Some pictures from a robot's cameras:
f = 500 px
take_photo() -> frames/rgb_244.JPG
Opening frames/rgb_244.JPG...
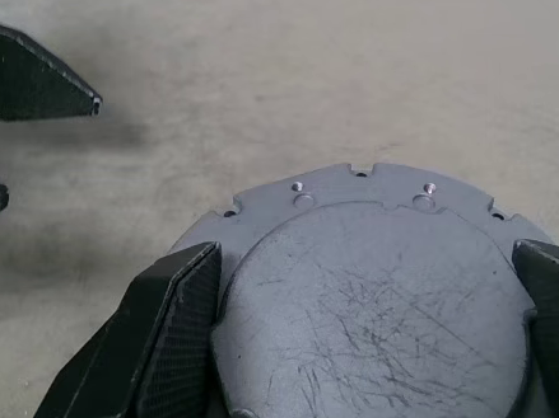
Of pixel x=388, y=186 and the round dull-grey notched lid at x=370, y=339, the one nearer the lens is the round dull-grey notched lid at x=370, y=339.
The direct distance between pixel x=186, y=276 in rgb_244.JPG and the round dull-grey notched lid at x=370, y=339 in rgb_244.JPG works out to 0.034m.
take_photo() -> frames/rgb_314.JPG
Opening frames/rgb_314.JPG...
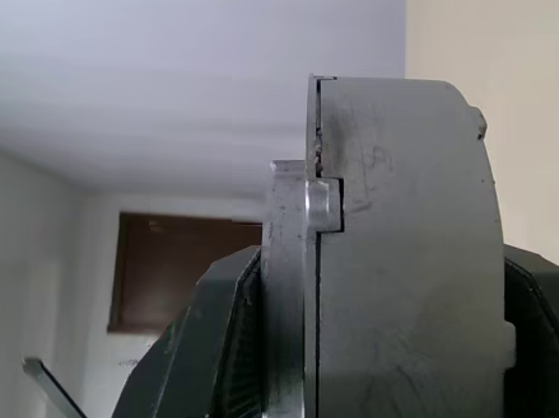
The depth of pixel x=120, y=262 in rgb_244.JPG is 0.127m.
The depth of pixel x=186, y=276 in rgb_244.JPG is 0.084m.
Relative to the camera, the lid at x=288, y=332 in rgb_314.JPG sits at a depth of 0.076m.
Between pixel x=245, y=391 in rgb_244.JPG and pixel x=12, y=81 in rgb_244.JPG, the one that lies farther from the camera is pixel x=12, y=81 in rgb_244.JPG.
